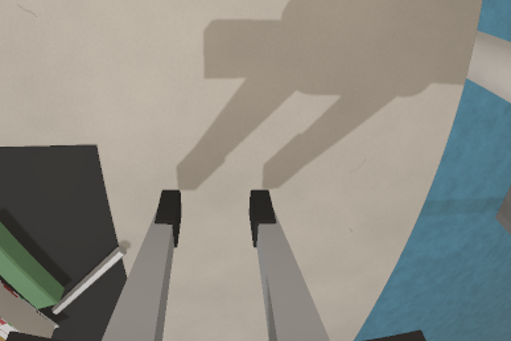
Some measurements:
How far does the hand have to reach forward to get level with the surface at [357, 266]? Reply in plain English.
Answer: 0.01 meters more.
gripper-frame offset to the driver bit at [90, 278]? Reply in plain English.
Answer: Estimate: 0.06 meters to the left, 0.05 meters down and 0.00 meters forward.
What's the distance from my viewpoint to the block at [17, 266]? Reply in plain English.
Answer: It's about 0.15 meters away.
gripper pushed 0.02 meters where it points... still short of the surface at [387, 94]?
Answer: Nope
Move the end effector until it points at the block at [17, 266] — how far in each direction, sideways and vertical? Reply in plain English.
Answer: Move 0.10 meters to the left and 0.04 meters down to align with the block at [17, 266].
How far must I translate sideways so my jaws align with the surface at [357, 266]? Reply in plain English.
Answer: Maybe 0.07 meters to the right.
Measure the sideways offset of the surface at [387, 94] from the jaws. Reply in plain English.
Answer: My estimate is 0.07 meters to the right.
